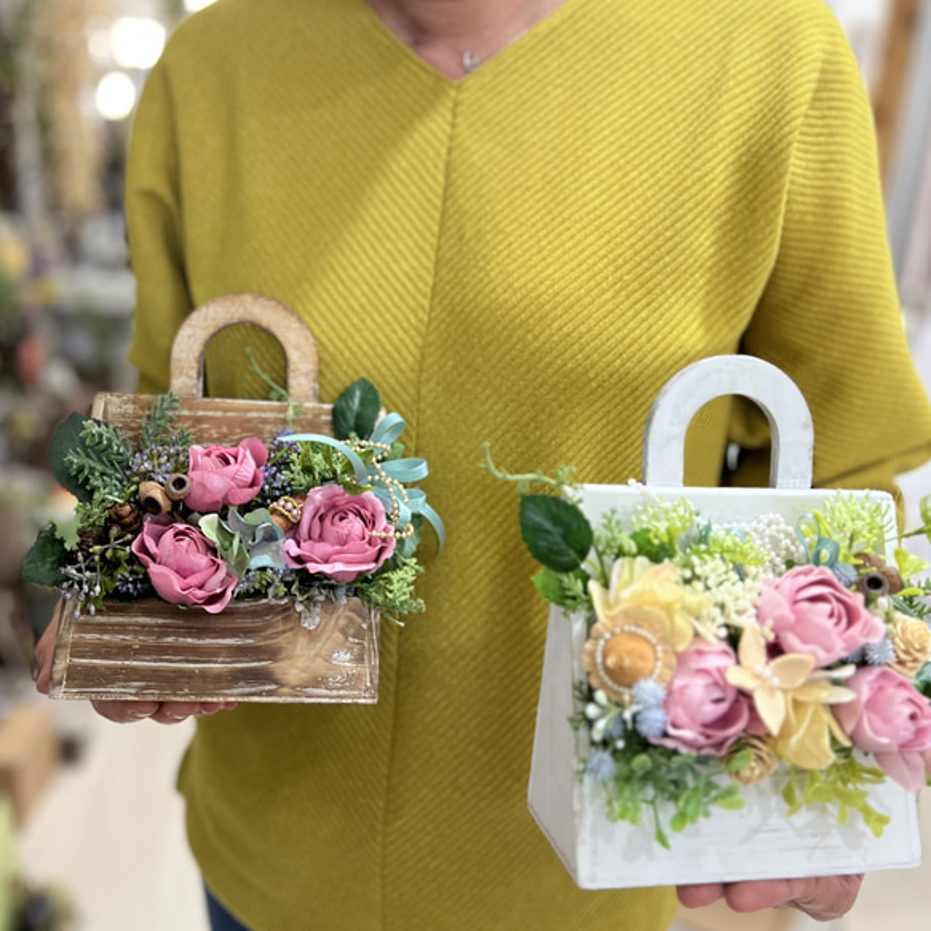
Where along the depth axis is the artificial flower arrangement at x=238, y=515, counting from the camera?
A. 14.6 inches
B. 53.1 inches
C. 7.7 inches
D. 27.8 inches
D. 27.8 inches
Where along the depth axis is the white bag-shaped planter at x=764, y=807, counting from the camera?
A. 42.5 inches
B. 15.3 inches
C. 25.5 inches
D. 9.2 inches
C. 25.5 inches
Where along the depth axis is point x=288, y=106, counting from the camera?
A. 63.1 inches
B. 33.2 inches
B. 33.2 inches
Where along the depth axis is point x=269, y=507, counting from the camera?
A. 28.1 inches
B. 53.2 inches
A. 28.1 inches
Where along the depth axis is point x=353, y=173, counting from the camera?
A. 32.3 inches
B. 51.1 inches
A. 32.3 inches
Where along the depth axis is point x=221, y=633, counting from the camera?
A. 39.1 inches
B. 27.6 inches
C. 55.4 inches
B. 27.6 inches
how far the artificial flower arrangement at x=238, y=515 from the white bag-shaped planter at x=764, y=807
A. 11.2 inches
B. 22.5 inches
A. 11.2 inches
